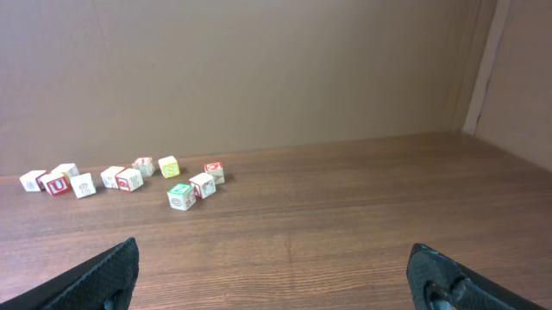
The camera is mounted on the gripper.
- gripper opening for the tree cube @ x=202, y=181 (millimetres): 33
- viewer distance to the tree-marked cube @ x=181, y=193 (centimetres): 42.8
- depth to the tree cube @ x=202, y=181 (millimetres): 459
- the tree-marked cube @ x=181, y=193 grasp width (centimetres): 3.9
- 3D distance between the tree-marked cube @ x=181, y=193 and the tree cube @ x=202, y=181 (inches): 1.6
